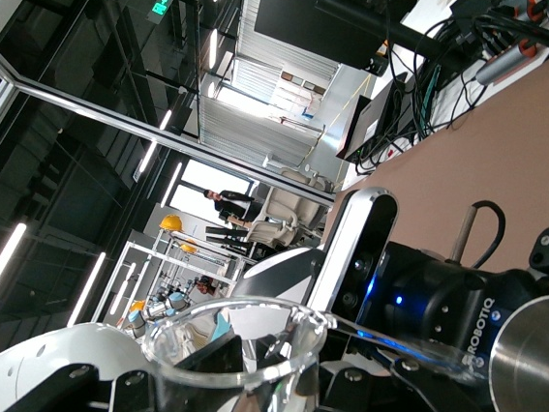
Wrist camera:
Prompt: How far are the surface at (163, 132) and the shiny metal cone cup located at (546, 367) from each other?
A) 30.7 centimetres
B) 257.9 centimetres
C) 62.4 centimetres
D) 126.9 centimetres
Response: D

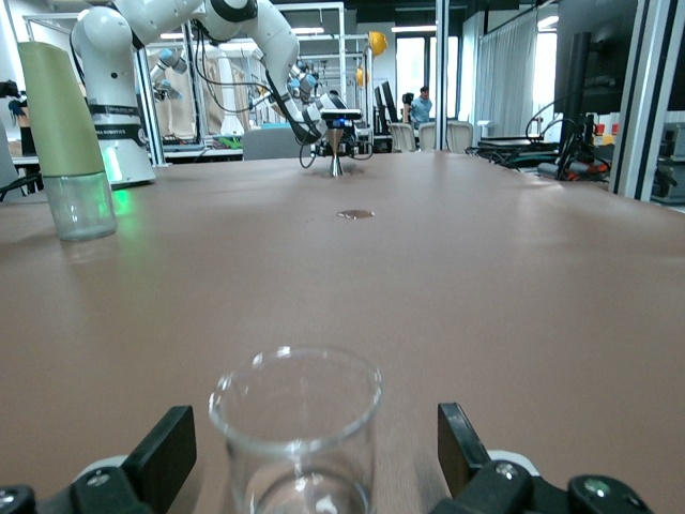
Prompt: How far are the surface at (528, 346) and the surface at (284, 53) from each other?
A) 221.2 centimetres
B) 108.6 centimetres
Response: B

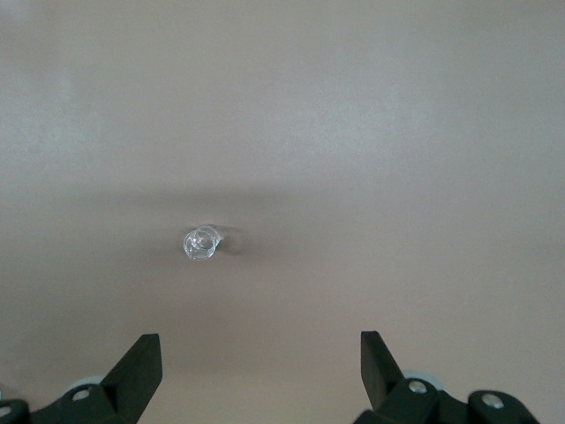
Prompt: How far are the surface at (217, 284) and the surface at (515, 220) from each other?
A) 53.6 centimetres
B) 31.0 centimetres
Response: A

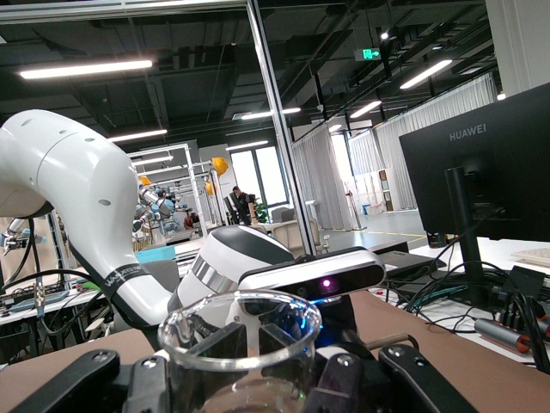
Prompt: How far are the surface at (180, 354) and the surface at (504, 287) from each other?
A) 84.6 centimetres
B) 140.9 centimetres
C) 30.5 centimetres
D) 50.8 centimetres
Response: A

